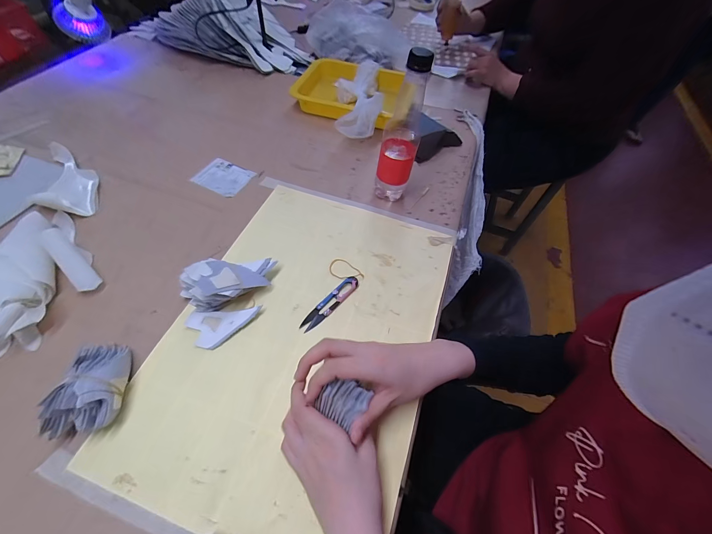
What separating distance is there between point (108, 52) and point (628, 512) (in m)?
1.146

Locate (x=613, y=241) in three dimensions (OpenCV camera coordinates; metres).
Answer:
(1.531, -0.154, 1.830)

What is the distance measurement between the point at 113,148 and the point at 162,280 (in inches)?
13.06

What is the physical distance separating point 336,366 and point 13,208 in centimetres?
55.0

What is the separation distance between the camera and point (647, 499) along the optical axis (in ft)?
0.676

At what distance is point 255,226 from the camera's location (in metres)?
0.484

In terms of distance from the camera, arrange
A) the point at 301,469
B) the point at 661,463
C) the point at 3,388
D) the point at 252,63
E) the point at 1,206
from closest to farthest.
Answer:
the point at 661,463 → the point at 301,469 → the point at 3,388 → the point at 1,206 → the point at 252,63

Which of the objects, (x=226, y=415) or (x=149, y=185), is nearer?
(x=226, y=415)

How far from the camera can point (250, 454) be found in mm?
317

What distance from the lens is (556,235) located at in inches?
60.34

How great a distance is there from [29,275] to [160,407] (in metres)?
0.230

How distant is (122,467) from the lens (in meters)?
0.303

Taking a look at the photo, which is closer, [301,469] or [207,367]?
[301,469]

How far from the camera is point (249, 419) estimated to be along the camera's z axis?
1.089 feet

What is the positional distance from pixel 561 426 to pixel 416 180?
425 mm

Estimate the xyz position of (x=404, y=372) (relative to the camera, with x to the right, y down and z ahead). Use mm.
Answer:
(49, 107, 311)

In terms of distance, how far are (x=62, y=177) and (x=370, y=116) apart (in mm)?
536

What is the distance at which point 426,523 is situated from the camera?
15.25 inches

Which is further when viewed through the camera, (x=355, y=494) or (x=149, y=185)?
(x=149, y=185)

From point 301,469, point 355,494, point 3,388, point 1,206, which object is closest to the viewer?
point 355,494

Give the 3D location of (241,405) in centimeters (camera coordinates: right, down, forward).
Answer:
(-12.5, 15.2, 33.7)

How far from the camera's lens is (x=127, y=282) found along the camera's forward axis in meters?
0.410

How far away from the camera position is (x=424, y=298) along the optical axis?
431 mm
